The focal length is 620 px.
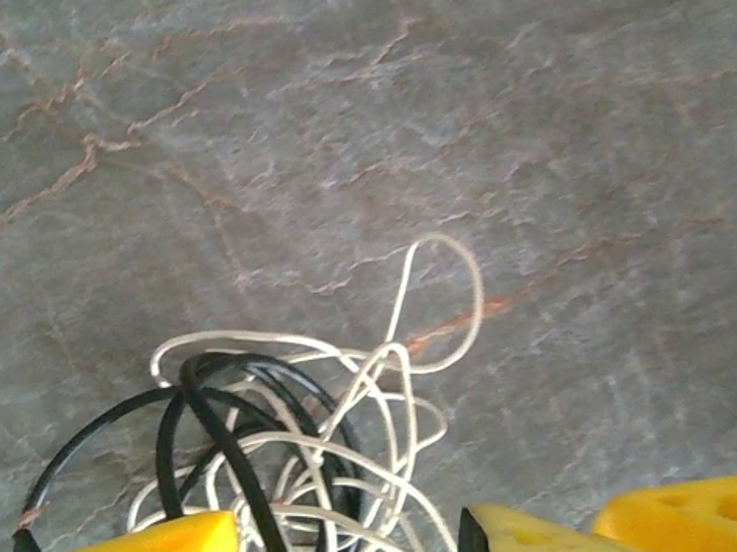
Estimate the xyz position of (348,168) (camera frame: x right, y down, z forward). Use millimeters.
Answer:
(-6, -33, 192)

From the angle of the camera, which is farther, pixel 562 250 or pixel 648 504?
pixel 562 250

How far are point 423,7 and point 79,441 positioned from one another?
16.9cm

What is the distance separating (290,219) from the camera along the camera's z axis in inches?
7.18

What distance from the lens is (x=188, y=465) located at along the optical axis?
163 mm

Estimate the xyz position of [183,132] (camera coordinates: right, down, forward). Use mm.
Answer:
(-52, -40, 173)

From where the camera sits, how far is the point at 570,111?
0.750 ft

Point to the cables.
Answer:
(313, 435)

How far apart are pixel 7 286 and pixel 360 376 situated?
0.097 meters

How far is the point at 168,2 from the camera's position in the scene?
0.175 meters

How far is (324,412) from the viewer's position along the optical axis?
180 mm

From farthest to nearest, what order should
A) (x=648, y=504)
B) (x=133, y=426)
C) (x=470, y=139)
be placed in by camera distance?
1. (x=470, y=139)
2. (x=133, y=426)
3. (x=648, y=504)

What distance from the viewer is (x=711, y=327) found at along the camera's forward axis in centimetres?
24.7

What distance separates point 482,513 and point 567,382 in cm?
14.3

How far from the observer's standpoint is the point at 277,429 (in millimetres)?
168

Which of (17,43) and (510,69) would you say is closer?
(17,43)

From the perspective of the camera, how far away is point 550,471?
0.210 meters

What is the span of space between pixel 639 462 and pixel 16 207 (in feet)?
0.723
